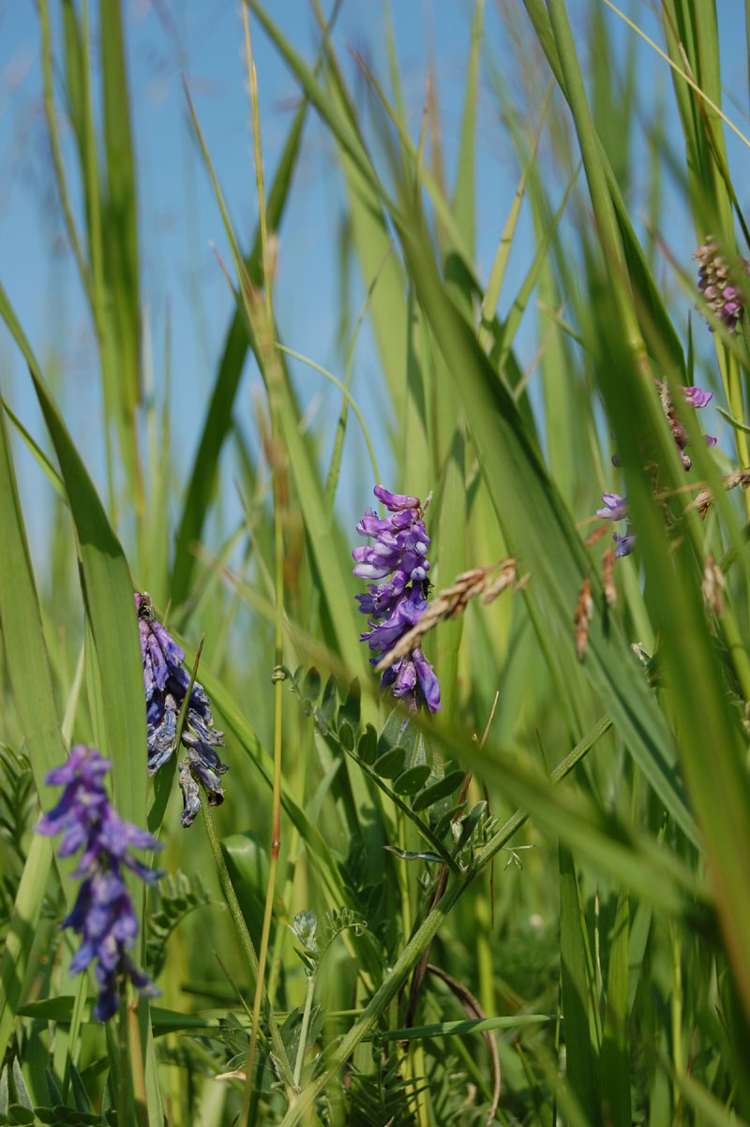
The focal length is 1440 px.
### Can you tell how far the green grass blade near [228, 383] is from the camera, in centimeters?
41.3

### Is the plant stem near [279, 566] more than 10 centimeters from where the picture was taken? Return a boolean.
True

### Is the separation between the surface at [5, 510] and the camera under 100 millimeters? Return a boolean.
False

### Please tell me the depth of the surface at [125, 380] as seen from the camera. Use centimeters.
44.5

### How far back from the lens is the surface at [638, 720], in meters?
0.235

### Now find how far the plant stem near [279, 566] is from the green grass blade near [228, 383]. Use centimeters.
14.2

